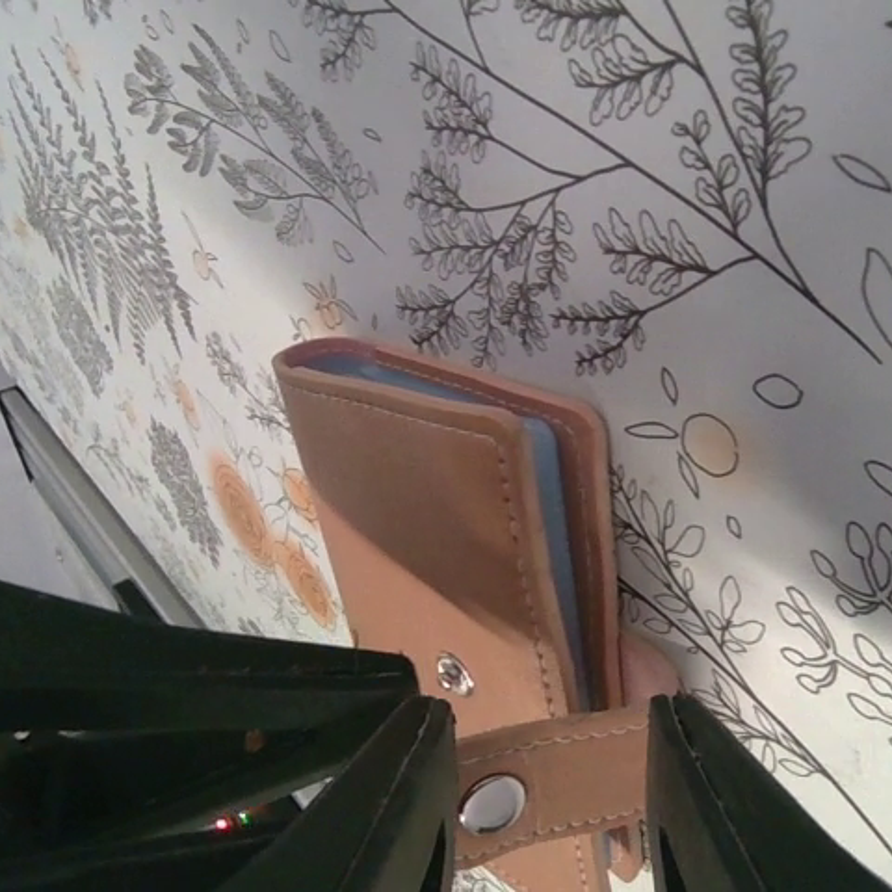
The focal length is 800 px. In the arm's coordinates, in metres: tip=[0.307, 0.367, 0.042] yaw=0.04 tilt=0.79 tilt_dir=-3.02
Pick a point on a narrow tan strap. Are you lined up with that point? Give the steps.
Narrow tan strap: at (578, 753)
Spot straight below the gripper: (725, 609)
Offset right in the image: about -0.008 m
Offset up in the image: about -0.019 m
Image right, in the arm's axes = (cos(yaw), sin(yaw)) = (cos(0.04), sin(0.04)) = (0.999, 0.040)
Image up, in the arm's axes = (-sin(yaw), cos(yaw)) = (-0.040, 0.999)
Move = offset right * image right + offset up * image up = -0.008 * (0.999, 0.040) + (-0.019) * (-0.040, 0.999) = (-0.007, -0.019) m
Target = tip + move = (0.307, 0.367) + (-0.007, -0.019) = (0.300, 0.348) m
Length of the move = sqrt((-0.007)^2 + (-0.019)^2) = 0.02025 m
Lined up (within 0.02 m)? 0.02025 >= 0.02, so no
